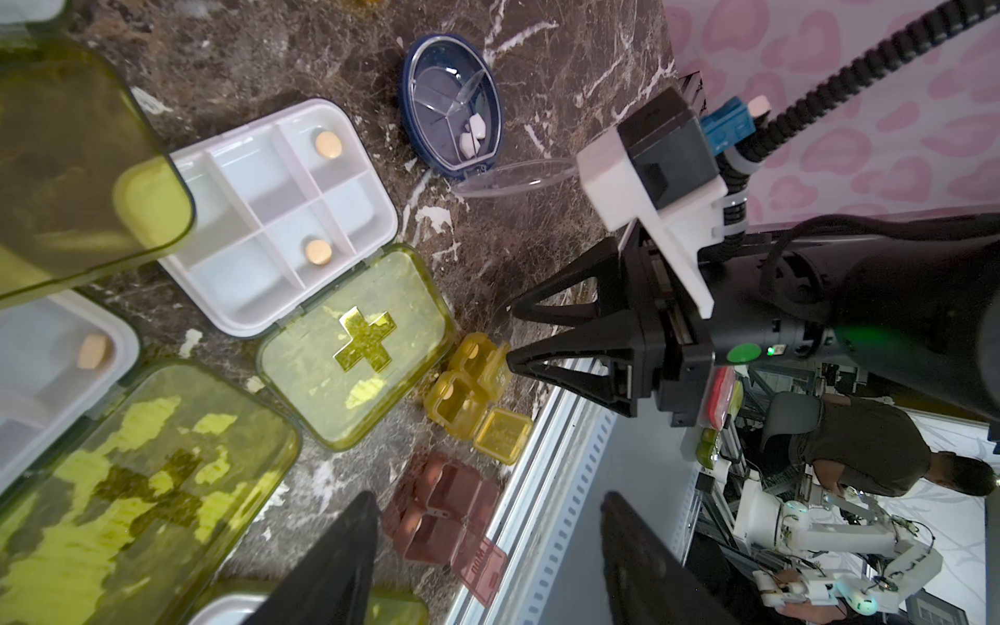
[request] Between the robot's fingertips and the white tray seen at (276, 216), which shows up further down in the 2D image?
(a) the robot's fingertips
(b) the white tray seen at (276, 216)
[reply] a
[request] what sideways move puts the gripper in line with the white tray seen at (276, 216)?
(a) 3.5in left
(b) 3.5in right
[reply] a
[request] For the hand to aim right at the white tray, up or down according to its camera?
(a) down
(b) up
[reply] b
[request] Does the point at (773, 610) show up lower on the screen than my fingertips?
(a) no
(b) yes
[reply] b
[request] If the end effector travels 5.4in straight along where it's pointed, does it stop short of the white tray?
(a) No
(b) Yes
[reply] a
